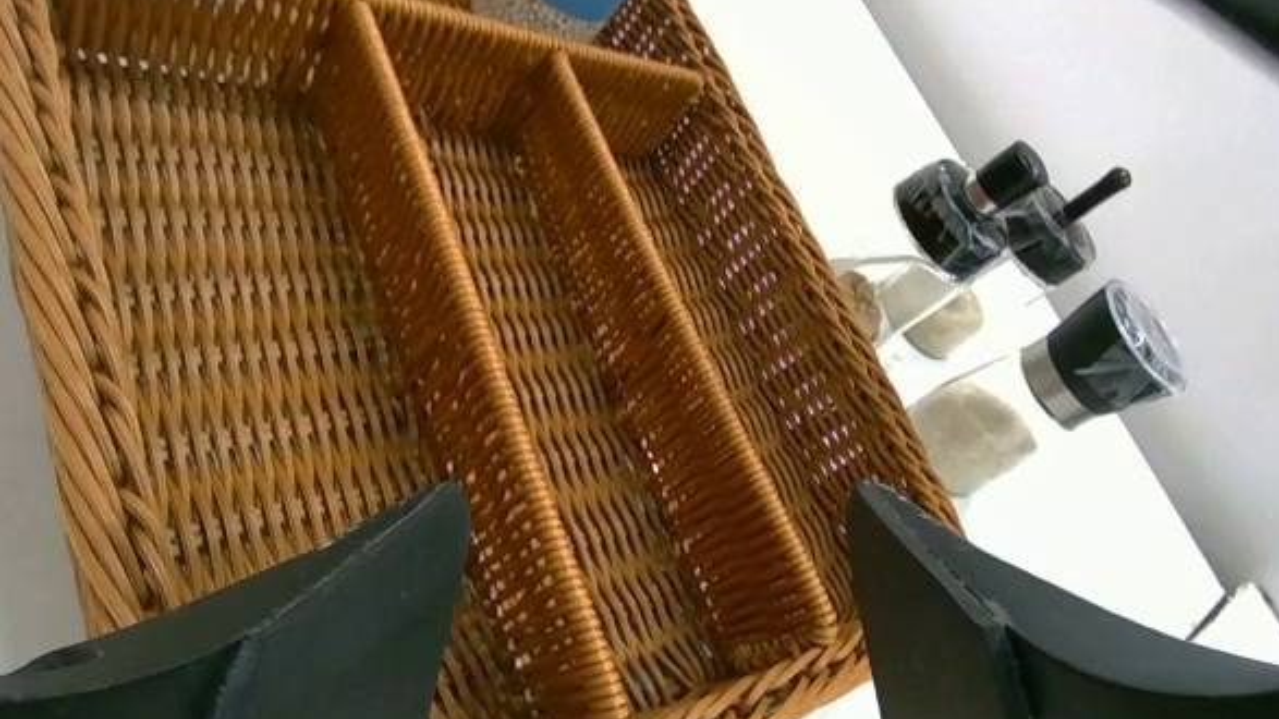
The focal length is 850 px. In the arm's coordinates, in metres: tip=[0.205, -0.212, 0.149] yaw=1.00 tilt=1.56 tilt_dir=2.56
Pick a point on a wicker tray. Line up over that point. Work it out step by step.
Wicker tray: pixel (356, 242)
Spot straight below the gripper: (383, 704)
Gap right in the image ≈ -0.046 m
Gap up in the image ≈ 0.151 m
Image right, in the arm's axes = (cos(yaw), sin(yaw)) = (cos(1.00), sin(1.00)) = (0.540, 0.841)
Image up, in the arm's axes = (-sin(yaw), cos(yaw)) = (-0.841, 0.540)
Move = gap right × image right + gap up × image up = -0.046 × (0.540, 0.841) + 0.151 × (-0.841, 0.540) = (-0.152, 0.043) m
Goal = tip + move = (0.205, -0.212) + (-0.152, 0.043) = (0.053, -0.169) m
Distance to move = √((-0.152)² + 0.043²) = 0.158 m
Lined up to begin with (within 0.02 m)? 0.158 ≥ 0.02, so no
